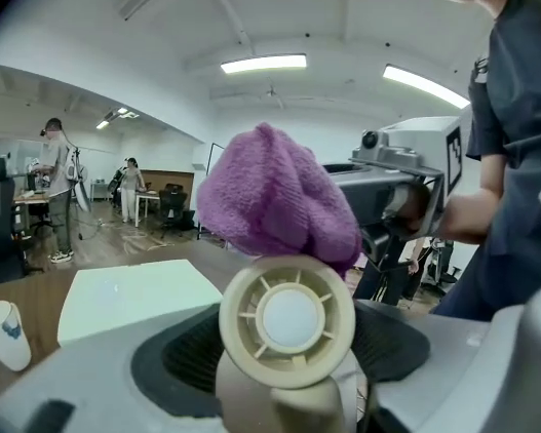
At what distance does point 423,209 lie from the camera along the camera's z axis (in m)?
0.086

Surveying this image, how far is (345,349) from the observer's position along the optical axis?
5.4 centimetres

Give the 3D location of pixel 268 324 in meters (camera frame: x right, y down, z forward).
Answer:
(-0.002, 0.051, 0.063)

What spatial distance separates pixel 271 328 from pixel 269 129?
98 millimetres

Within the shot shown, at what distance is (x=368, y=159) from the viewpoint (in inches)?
5.17

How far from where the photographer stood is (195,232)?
11.185 feet

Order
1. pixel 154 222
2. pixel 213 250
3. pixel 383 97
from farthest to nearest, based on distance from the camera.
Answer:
pixel 154 222 > pixel 383 97 > pixel 213 250

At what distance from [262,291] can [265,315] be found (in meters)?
0.013

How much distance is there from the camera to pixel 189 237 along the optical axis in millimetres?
3047

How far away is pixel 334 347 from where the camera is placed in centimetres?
5.6

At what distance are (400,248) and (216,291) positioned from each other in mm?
356

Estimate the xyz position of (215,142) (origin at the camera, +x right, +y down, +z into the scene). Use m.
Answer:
(-1.368, -1.833, 3.577)

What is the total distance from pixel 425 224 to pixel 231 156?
13.9 centimetres

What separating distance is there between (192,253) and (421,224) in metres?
0.749

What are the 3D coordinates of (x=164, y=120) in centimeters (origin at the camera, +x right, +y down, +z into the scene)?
(-199.2, -181.8, 241.0)

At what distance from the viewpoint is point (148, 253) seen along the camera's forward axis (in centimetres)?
54.0

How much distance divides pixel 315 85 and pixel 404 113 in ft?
5.699

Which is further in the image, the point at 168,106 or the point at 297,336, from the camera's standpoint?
the point at 168,106

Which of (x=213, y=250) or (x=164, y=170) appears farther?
(x=164, y=170)

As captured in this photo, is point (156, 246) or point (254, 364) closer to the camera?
point (254, 364)

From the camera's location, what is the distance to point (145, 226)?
3092mm

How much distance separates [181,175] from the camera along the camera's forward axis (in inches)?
147.62

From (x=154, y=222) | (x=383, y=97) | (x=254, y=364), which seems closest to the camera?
(x=254, y=364)
